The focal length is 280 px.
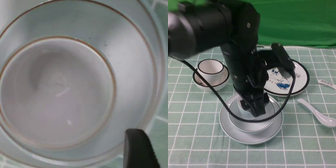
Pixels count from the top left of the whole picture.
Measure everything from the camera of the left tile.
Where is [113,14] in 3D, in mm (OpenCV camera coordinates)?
(23, -55, 222)

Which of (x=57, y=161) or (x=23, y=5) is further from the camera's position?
(x=57, y=161)

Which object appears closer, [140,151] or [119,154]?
[140,151]

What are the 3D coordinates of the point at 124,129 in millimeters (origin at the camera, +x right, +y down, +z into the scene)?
(36, 40, 248)

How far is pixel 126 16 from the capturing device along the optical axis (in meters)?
0.220

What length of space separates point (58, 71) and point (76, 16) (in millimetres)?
49

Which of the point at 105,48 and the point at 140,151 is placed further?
the point at 105,48

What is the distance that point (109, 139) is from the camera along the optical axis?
25.0 cm

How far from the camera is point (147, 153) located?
0.317 ft

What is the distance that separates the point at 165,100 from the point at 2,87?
14.5 cm

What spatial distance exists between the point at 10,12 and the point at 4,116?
89 mm

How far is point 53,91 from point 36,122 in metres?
0.033

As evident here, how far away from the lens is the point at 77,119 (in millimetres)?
249

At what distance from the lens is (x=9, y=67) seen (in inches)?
9.39

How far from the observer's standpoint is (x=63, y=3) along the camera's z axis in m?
0.222

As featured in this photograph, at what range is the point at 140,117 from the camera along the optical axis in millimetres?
245

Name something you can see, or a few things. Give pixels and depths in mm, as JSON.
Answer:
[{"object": "bowl", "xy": [135, 55], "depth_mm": 230}, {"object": "cup", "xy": [55, 92], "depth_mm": 244}]

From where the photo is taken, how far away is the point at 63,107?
0.246m
